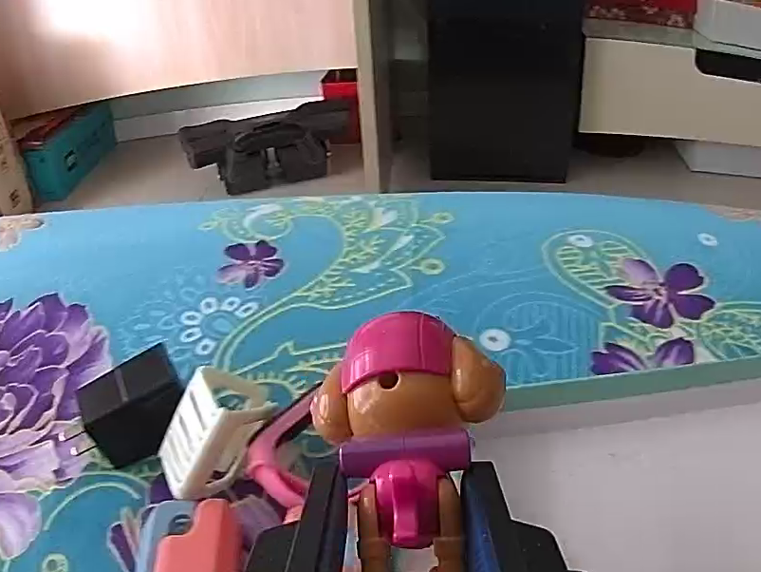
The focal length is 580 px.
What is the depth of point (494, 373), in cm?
13.5
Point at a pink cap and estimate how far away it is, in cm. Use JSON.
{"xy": [397, 339], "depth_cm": 13.8}
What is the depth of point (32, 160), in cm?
128.7
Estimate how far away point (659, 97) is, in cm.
113.4
